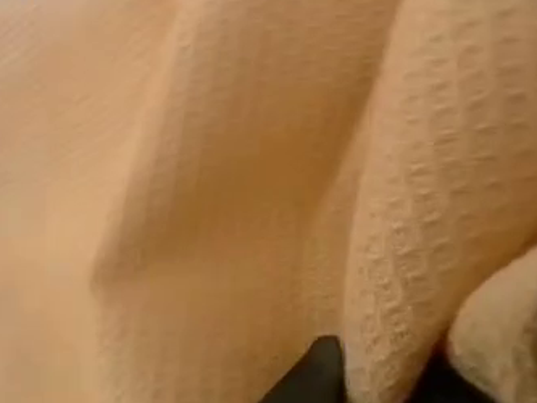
Gripper aimed at the cloth at column 210, row 171, within 34 mm? True or false?

false

How far is the cloth at column 210, row 171 in front of your fingers, counting only the gripper's forward direction? Roughly is fine.

around 27 mm

